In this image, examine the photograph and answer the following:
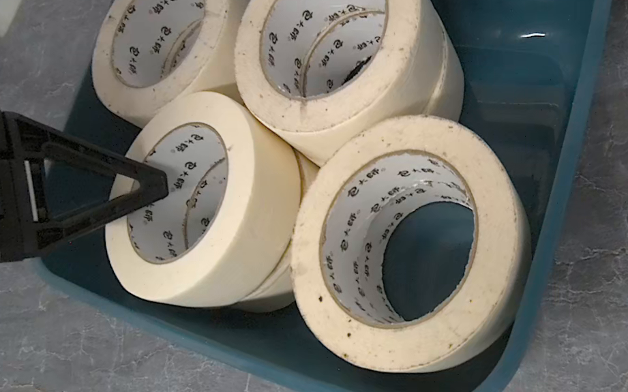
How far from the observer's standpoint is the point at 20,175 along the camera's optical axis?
11.06 inches

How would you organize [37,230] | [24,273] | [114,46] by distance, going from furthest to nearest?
[24,273], [114,46], [37,230]

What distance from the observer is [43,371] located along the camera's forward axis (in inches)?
17.93

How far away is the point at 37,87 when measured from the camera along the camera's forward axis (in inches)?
24.12

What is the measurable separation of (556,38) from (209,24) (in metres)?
0.216

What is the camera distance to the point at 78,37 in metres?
0.598

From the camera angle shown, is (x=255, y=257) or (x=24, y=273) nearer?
(x=255, y=257)

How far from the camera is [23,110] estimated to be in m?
0.612

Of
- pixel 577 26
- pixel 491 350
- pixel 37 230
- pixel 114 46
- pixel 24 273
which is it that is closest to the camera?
pixel 491 350

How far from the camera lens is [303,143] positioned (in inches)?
10.60

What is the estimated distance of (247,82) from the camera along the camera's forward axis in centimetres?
29.7

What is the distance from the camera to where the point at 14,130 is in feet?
0.919

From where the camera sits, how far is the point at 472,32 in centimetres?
30.4

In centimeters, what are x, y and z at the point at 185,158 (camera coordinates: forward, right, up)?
(33.2, -7.4, 2.0)

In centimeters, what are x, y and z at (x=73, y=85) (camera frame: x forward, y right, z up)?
(57.5, -22.7, 9.7)

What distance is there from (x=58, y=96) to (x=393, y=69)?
447mm

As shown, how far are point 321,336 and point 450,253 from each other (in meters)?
0.100

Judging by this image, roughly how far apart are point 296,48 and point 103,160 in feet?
0.415

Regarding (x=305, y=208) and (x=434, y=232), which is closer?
(x=305, y=208)

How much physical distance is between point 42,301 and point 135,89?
9.26 inches

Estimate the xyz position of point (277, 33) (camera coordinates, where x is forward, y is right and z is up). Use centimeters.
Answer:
(30.6, -1.6, 8.8)

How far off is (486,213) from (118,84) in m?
0.274

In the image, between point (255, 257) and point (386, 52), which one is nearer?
point (386, 52)
